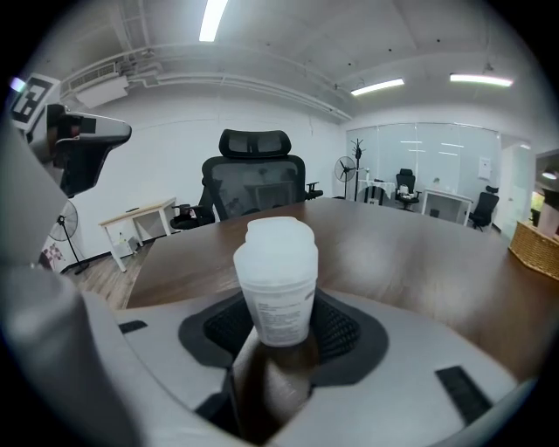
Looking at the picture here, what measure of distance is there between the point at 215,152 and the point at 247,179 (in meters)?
2.21

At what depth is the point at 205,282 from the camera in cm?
16.9

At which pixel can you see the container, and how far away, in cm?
(274, 261), 7.4 cm

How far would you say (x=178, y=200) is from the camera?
6.679 ft

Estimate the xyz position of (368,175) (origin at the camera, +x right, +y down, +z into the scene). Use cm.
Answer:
(234.4, -131.0, 314.4)

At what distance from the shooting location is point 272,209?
0.52 metres

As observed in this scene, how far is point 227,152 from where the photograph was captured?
0.53 meters

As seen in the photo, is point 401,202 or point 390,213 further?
point 401,202

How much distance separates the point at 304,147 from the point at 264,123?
3.865ft

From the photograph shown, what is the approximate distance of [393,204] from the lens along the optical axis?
9.153ft

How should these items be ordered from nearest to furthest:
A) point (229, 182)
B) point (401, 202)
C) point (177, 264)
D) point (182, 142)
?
1. point (177, 264)
2. point (229, 182)
3. point (182, 142)
4. point (401, 202)

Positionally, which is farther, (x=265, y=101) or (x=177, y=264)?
(x=265, y=101)

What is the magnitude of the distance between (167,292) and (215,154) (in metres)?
2.68

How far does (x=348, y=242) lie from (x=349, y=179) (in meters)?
4.04

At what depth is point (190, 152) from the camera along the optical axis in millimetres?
1915

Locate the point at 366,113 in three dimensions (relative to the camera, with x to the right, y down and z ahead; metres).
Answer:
(2.394, -3.150, 2.740)

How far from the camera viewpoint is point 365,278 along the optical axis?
16.0 cm

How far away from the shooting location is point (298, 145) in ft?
9.80
